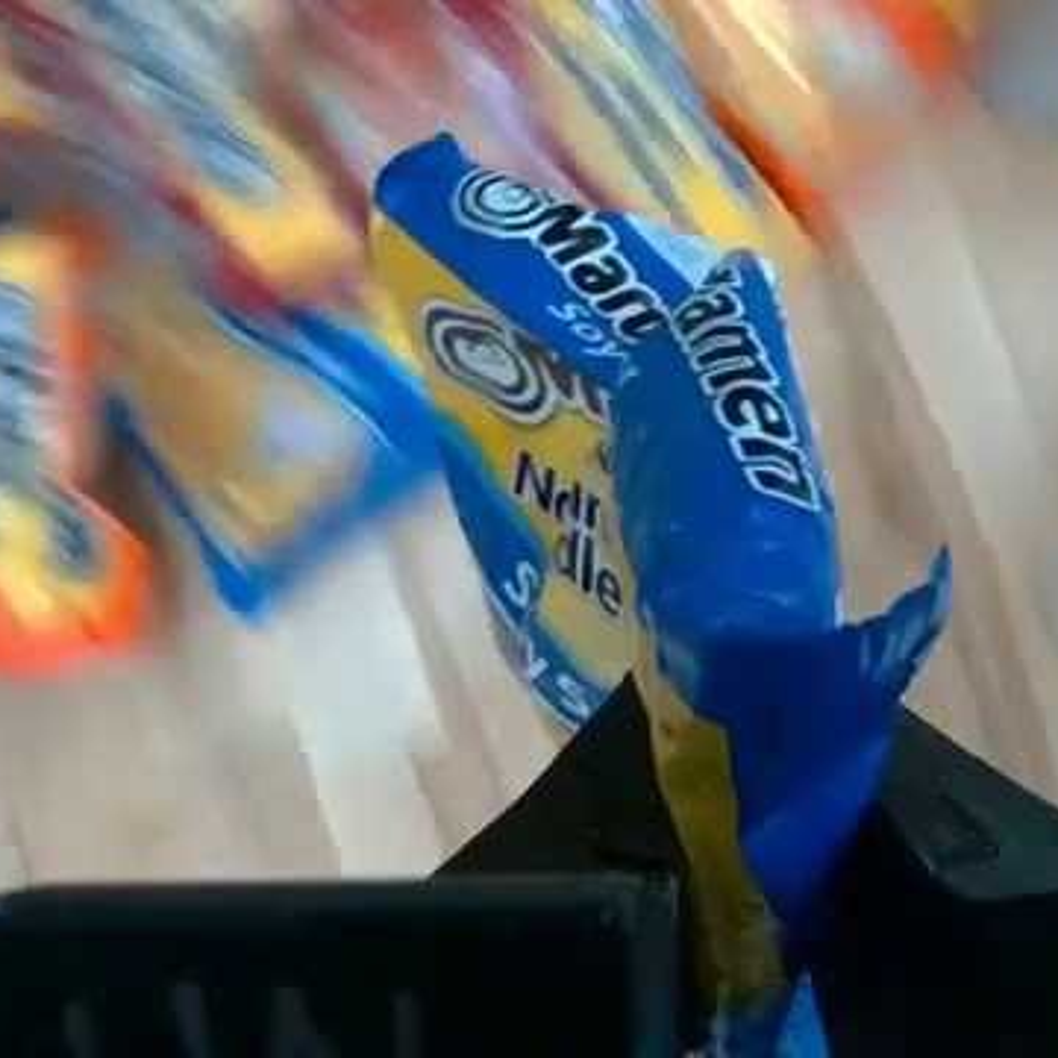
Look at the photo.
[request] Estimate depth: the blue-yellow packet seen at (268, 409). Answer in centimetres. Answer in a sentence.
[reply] The z-distance from the camera to the blue-yellow packet seen at (268, 409) is 26.4 cm.
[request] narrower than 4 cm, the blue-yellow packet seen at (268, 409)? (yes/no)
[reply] No
